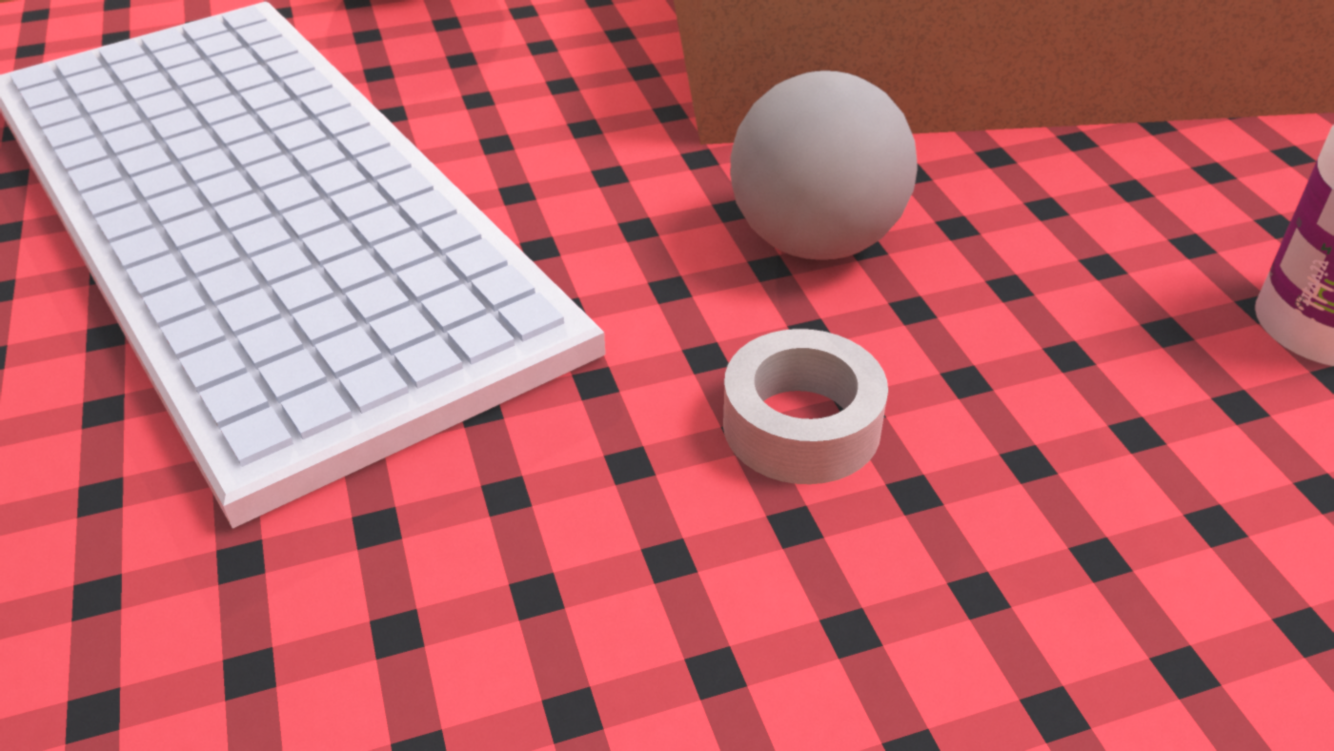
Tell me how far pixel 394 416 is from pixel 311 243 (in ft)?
0.31

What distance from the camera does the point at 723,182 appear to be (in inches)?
18.69

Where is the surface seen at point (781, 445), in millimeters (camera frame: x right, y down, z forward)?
(34, 21, 346)

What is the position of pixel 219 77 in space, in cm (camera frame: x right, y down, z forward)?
(-19.6, -13.1, 51.3)

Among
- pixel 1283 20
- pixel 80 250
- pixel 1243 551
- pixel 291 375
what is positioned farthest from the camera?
pixel 1283 20

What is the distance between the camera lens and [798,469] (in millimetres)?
351

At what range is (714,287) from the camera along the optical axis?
0.42 m

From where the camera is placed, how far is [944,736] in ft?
0.96

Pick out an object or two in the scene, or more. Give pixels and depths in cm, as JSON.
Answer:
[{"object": "ball", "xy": [823, 165], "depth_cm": 38.9}]

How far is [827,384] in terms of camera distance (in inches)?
14.94

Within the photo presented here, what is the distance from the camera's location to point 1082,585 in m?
0.33

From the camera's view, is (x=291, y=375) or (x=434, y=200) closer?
(x=291, y=375)

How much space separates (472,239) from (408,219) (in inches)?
1.19

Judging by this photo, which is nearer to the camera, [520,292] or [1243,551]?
[1243,551]

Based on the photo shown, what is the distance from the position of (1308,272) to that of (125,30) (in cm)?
53.2

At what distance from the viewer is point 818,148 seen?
38.9 centimetres

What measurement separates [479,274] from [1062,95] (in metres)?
0.26

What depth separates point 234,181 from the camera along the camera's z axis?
0.45 metres
